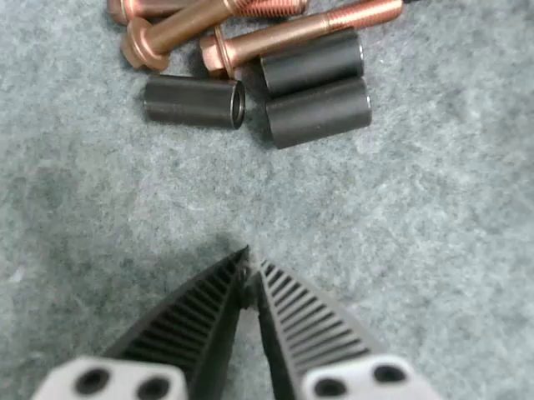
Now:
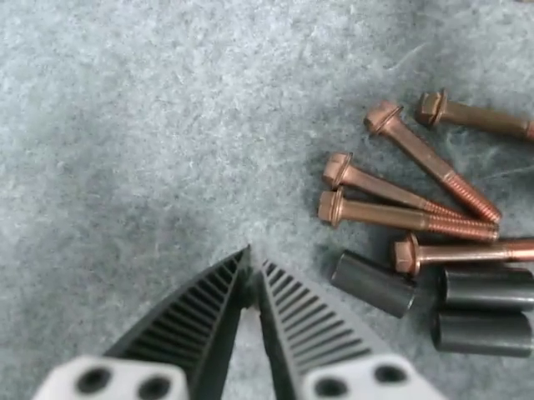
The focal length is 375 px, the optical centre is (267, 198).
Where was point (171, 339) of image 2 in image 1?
on the gripper
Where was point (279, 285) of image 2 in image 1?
on the gripper
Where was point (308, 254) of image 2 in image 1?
[127, 103]
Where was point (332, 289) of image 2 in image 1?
[162, 132]
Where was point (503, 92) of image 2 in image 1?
out of view
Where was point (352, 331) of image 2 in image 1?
on the gripper
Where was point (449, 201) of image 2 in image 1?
out of view
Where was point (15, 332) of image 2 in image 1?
out of view
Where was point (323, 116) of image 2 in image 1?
out of view
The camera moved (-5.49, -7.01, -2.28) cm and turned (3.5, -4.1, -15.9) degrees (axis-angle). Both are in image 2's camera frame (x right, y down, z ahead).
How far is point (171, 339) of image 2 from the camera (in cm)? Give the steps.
Match in image 1: it moves with the camera, so can't triangulate
Estimated depth ≈ 8.8 cm
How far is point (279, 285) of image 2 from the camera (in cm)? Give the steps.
Match in image 1: it moves with the camera, so can't triangulate
Estimated depth ≈ 11.0 cm
